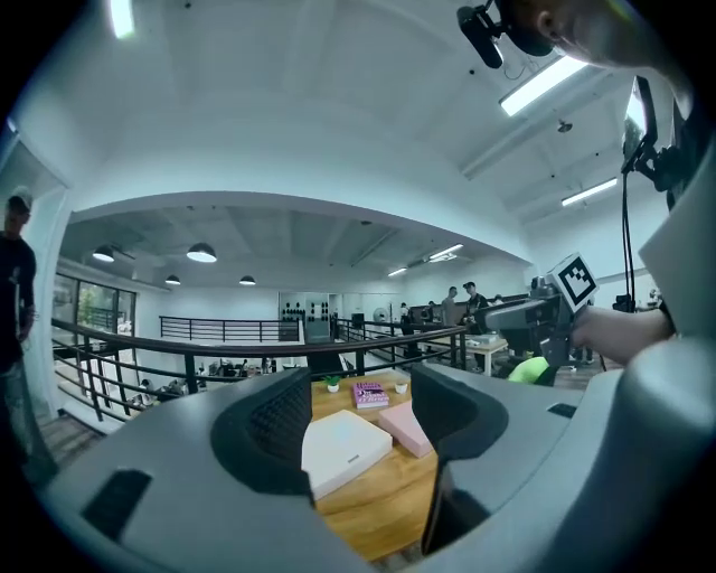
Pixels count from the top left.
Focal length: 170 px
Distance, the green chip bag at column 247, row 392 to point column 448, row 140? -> I don't see a green chip bag.
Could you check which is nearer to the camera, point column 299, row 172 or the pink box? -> the pink box
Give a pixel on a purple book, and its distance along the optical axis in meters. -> column 370, row 395, 0.78 m
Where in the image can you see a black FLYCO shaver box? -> I don't see the black FLYCO shaver box anywhere in the frame.
